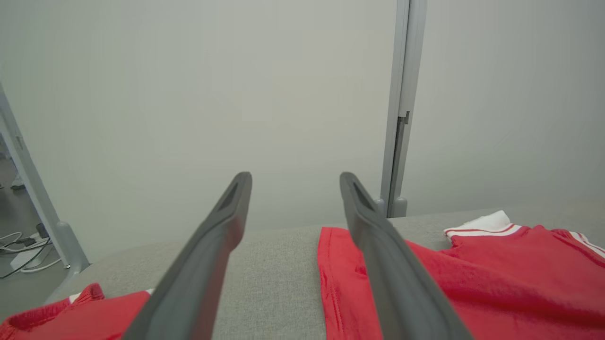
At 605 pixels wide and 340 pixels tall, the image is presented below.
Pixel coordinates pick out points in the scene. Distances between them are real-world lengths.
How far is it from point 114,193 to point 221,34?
0.518 metres

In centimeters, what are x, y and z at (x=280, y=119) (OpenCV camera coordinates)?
(-5.5, -11.3, 59.2)

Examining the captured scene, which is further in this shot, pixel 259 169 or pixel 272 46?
pixel 259 169

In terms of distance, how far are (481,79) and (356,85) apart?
0.333 m

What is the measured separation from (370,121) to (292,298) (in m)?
0.477

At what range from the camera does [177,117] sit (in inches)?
22.48

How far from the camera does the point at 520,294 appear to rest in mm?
221

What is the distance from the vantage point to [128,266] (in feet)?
1.146

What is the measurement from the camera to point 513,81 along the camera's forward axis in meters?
0.598

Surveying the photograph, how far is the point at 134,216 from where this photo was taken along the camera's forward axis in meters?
0.660

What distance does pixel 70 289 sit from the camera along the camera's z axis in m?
0.311

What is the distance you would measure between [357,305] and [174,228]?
623mm

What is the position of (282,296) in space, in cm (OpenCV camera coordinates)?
(-2.4, 15.6, 27.2)

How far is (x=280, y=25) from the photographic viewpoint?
51.6cm

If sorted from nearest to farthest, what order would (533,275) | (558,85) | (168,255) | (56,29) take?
1. (533,275)
2. (168,255)
3. (56,29)
4. (558,85)

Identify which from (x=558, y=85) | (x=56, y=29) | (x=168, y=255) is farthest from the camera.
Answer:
(x=558, y=85)

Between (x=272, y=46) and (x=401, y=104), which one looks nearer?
(x=272, y=46)

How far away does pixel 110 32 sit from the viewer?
491mm

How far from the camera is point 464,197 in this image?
72.4cm

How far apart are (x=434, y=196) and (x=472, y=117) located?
0.252 metres

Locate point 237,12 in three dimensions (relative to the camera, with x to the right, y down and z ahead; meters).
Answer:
(-0.141, -0.332, 0.499)

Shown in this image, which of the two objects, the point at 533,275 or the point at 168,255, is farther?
the point at 168,255

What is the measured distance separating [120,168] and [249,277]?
531 millimetres
